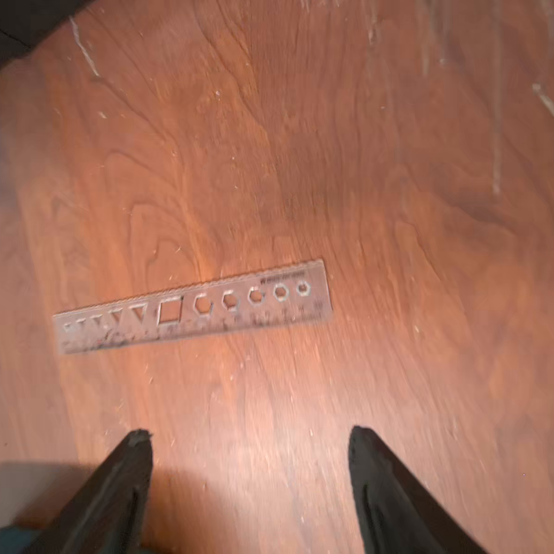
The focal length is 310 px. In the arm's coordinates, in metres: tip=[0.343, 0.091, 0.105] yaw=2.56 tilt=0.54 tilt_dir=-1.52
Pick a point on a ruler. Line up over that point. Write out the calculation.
Ruler: pixel (274, 297)
Going straight down, the gripper lands at: (308, 361)
Gap right in the picture ≈ -0.021 m
Gap up in the picture ≈ 0.035 m
Picture right, in the arm's axes = (cos(yaw), sin(yaw)) = (cos(2.56), sin(2.56)) = (-0.836, 0.549)
Picture up, in the arm's axes = (-sin(yaw), cos(yaw)) = (-0.549, -0.836)
Move = gap right × picture right + gap up × picture up = -0.021 × (-0.836, 0.549) + 0.035 × (-0.549, -0.836) = (-0.002, -0.041) m
New position = tip + move = (0.343, 0.091) + (-0.002, -0.041) = (0.341, 0.050) m
Distance to move = √((-0.002)² + (-0.041)²) = 0.041 m
Already lined up (within 0.02 m)? 0.041 ≥ 0.02, so no
